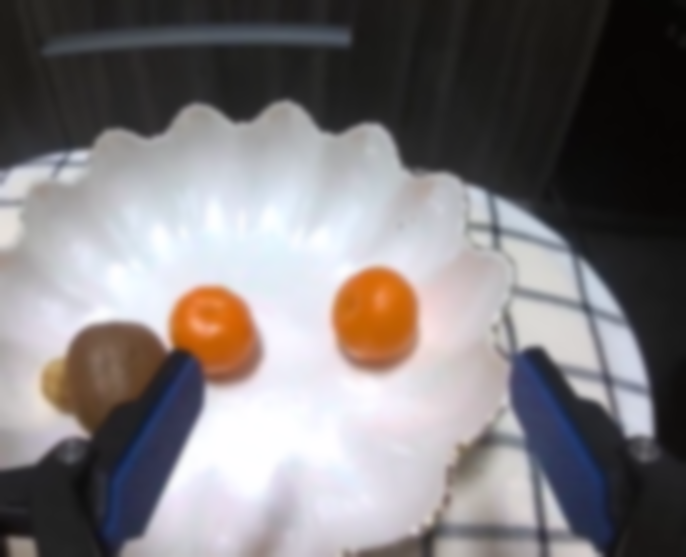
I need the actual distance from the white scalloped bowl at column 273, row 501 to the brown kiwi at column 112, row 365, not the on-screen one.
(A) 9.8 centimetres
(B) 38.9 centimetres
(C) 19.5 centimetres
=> (A) 9.8 centimetres
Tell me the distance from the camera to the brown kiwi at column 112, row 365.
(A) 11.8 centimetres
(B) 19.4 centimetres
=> (B) 19.4 centimetres
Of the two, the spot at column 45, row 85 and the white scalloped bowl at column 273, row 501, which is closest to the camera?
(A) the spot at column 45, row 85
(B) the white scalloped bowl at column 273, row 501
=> (B) the white scalloped bowl at column 273, row 501
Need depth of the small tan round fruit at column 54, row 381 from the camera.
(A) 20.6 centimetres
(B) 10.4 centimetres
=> (A) 20.6 centimetres
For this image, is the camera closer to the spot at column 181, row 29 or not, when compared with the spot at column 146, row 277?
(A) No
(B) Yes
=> (A) No
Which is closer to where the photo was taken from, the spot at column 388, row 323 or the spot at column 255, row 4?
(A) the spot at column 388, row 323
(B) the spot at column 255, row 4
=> (A) the spot at column 388, row 323
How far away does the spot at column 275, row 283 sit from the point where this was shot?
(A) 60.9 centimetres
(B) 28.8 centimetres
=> (B) 28.8 centimetres
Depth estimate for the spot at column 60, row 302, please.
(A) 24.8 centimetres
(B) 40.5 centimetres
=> (A) 24.8 centimetres
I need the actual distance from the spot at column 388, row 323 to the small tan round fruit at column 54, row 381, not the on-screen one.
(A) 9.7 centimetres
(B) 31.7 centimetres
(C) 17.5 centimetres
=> (C) 17.5 centimetres
